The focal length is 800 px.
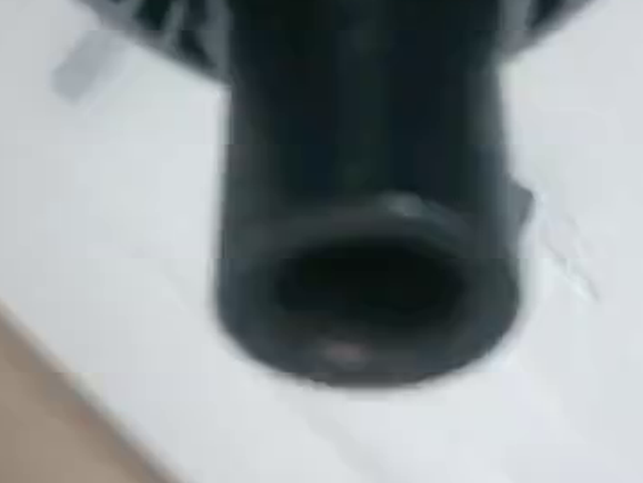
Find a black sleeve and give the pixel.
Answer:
(364, 129)

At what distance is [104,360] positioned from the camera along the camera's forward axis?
26.9 cm

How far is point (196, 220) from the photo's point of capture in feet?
0.897

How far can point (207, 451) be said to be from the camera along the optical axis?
278 millimetres

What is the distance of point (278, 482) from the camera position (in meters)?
0.283

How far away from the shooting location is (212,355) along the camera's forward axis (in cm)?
27.6

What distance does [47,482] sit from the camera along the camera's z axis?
267mm

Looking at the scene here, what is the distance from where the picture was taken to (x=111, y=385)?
0.270 meters
